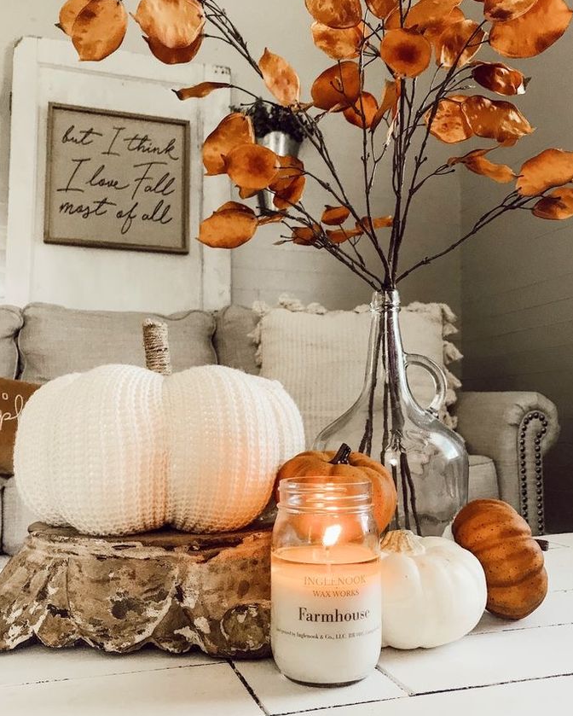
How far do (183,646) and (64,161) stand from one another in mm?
2282

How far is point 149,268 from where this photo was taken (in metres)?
2.57

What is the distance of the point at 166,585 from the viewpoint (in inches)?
21.4

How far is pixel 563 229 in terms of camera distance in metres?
2.39

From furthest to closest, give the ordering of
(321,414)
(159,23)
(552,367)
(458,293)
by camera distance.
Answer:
(458,293)
(552,367)
(321,414)
(159,23)

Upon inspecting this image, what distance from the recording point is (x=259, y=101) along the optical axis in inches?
31.1

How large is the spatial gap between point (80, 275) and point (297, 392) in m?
0.99

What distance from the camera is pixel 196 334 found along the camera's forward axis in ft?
7.28

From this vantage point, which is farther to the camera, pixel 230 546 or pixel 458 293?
pixel 458 293

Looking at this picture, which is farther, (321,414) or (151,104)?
(151,104)

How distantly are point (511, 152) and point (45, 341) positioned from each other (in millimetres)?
1923

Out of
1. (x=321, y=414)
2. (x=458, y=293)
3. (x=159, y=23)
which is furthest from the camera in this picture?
(x=458, y=293)

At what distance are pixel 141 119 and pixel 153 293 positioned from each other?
2.20ft

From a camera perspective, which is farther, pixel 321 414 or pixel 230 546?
pixel 321 414

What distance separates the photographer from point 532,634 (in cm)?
60

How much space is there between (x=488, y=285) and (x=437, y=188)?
1.77 ft

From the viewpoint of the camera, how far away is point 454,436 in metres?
0.72

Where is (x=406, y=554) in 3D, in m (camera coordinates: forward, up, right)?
(0.57, -0.16, 0.10)

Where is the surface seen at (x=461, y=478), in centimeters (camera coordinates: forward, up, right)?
(70, -12, 18)

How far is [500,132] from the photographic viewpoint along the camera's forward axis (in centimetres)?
64

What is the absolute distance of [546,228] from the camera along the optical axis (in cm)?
248

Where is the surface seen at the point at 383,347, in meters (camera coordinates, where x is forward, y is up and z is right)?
(0.70, 0.01, 0.10)

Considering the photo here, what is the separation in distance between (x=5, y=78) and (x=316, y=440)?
2320 mm
